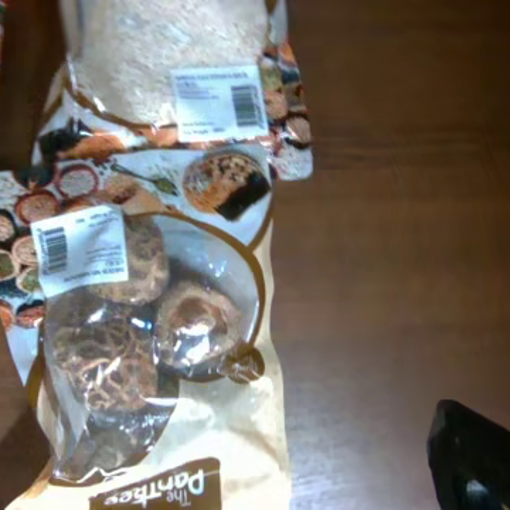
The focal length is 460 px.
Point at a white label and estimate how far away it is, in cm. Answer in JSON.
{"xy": [218, 94], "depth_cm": 24.8}
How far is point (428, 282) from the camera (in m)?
0.29
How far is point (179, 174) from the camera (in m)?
0.24
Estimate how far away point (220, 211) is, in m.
0.24
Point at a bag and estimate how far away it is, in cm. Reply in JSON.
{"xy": [121, 227], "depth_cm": 23.0}
